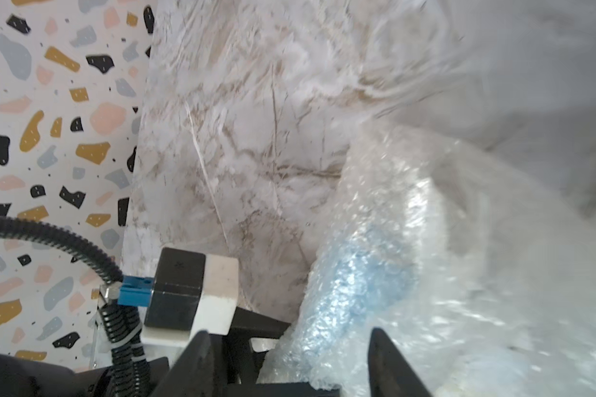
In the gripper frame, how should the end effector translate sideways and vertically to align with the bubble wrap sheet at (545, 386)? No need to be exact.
Right 0.13 m and down 0.09 m.
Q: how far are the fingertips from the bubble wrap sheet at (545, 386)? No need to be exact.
0.16 m.
